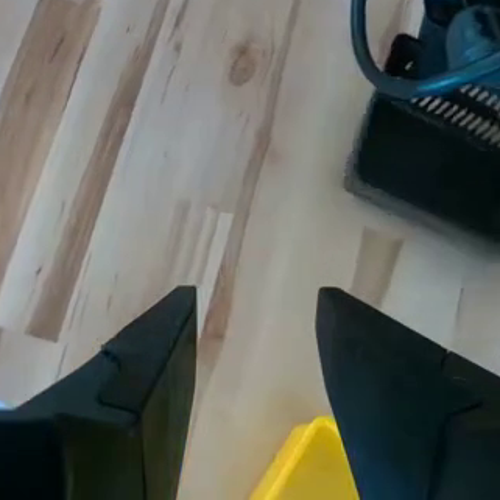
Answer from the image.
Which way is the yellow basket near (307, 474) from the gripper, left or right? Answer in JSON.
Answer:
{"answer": "right"}
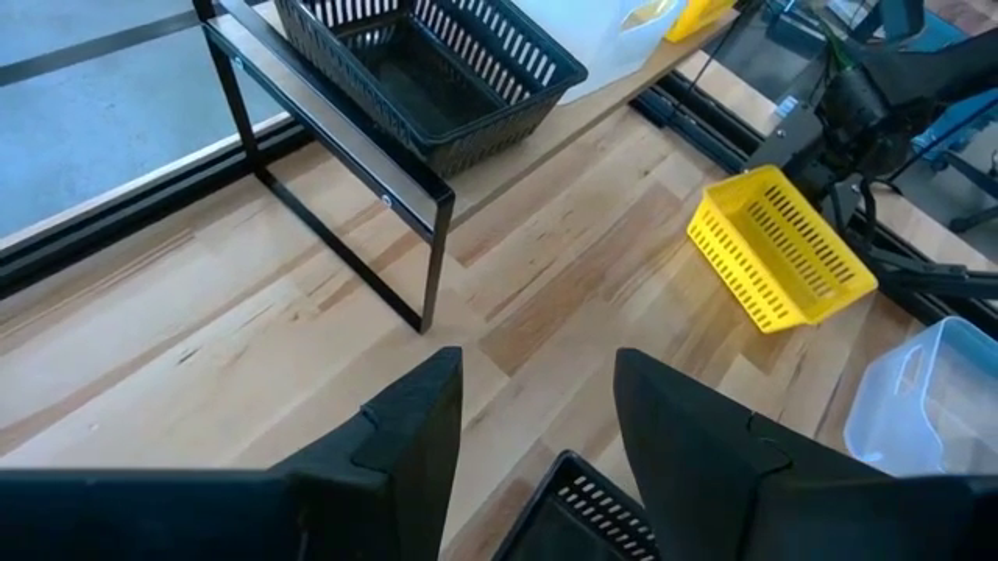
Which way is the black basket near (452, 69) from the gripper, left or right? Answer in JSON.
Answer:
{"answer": "left"}
